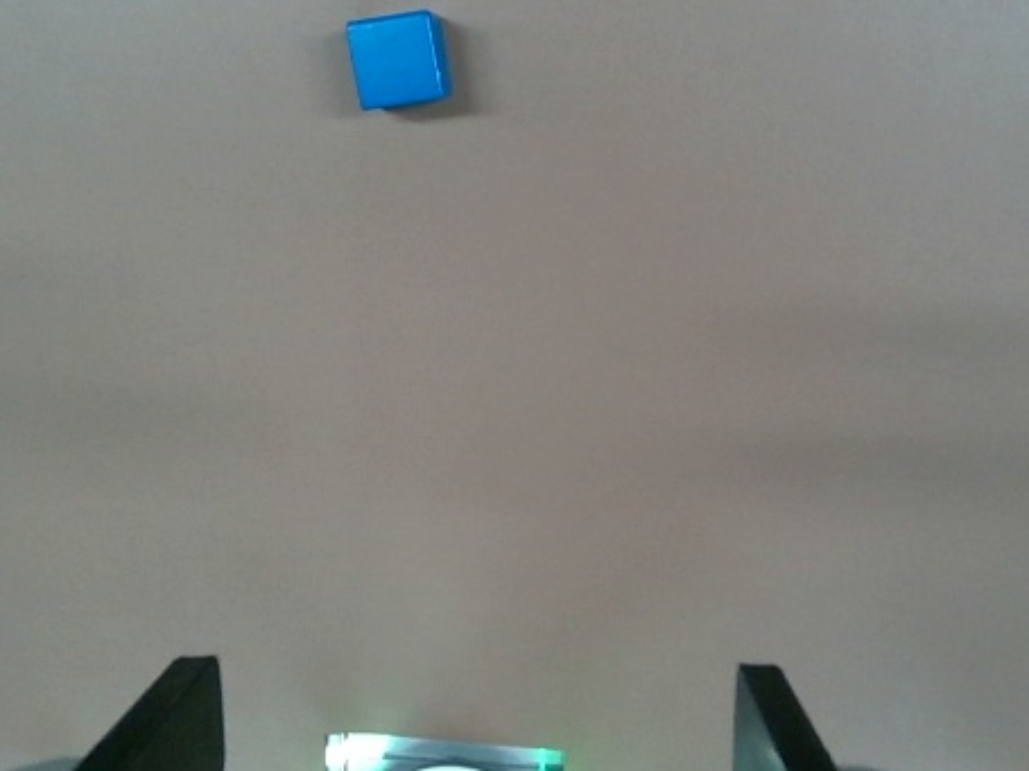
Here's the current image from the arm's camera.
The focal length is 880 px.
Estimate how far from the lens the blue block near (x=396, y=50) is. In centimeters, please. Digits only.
50.8
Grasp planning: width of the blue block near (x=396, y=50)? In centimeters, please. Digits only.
5.3
